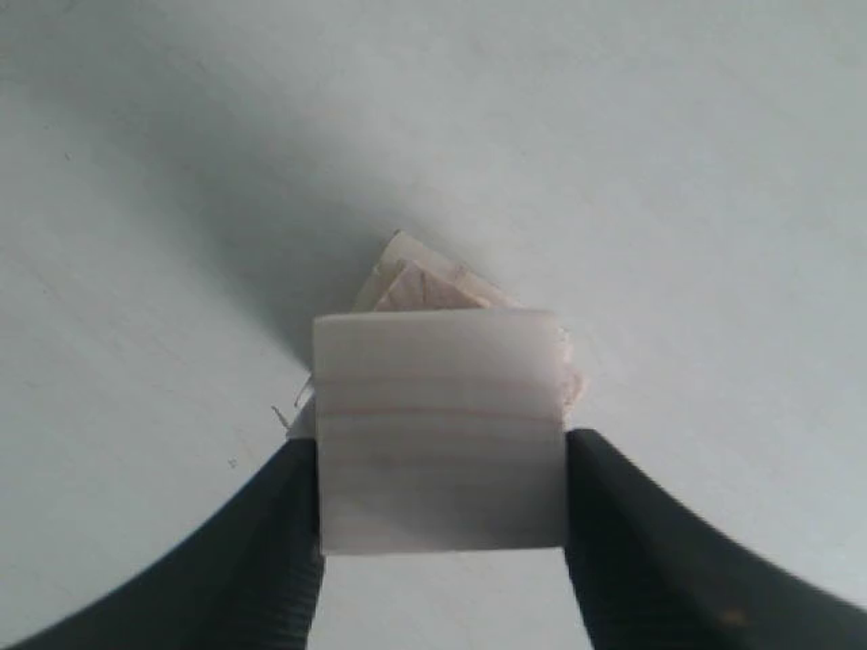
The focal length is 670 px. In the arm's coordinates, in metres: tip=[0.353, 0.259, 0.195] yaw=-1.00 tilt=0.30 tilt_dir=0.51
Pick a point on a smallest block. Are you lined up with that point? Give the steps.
Smallest block: at (439, 419)
Spot straight below the gripper: (440, 486)
Gap right in the picture: about -0.001 m
Gap up in the picture: about 0.014 m
Picture right, in the arm's axes = (cos(yaw), sin(yaw)) = (cos(-1.00), sin(-1.00)) = (0.540, -0.841)
Picture up, in the arm's axes = (-sin(yaw), cos(yaw)) = (0.841, 0.540)
Move = gap right * picture right + gap up * picture up = -0.001 * (0.540, -0.841) + 0.014 * (0.841, 0.540) = (0.011, 0.008) m
Target = tip + move = (0.353, 0.259) + (0.011, 0.008) = (0.364, 0.267) m
Length of the move = sqrt(0.011^2 + 0.008^2) = 0.014 m
Lined up (within 0.02 m)? 0.014 < 0.02, so yes
